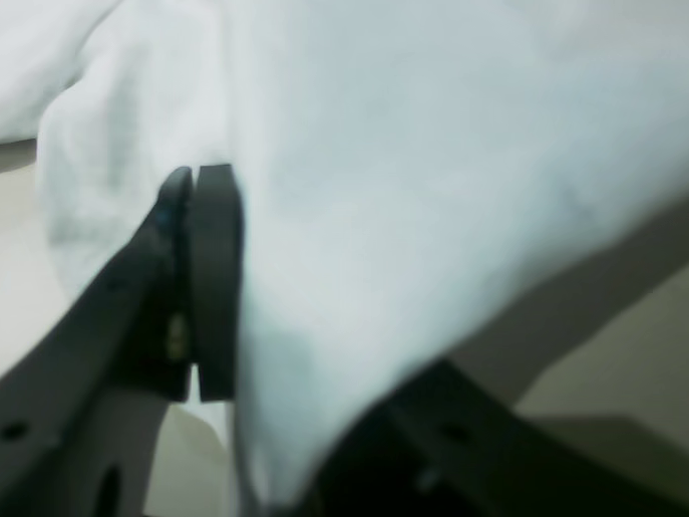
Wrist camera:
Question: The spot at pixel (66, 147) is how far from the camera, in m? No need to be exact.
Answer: About 0.15 meters

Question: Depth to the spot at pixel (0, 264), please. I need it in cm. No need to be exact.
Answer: About 20 centimeters

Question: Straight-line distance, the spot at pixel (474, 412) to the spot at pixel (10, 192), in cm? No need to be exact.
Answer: About 20 centimeters

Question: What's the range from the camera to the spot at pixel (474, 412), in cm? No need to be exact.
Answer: About 7 centimeters

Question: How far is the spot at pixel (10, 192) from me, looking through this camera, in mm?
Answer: About 197 millimeters

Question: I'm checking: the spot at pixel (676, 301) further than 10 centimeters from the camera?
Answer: Yes

